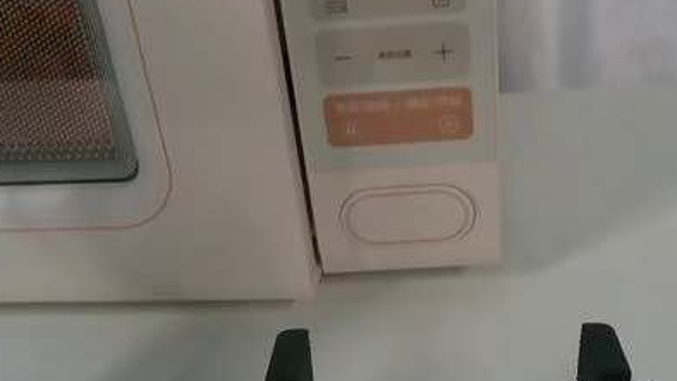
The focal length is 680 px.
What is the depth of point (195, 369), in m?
0.275
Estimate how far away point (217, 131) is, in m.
0.277
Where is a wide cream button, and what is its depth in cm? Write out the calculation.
Pixel: (406, 218)
Opposite edges: (340, 217), (474, 211)
Span in the image = √((474 - 340)² + (217 - 211)²) = 134 px
Physical span ≈ 5.8 cm
Depth = focal length × physical span / span in the image = 680 × 5.8 / 134 = 29.4 cm
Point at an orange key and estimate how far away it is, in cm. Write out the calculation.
Pixel: (396, 119)
Opposite edges: (326, 123), (472, 111)
Span in the image = √((472 - 326)² + (123 - 111)²) = 146 px
Physical span ≈ 5.9 cm
Depth = focal length × physical span / span in the image = 680 × 5.9 / 146 = 27.5 cm
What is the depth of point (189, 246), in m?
0.302
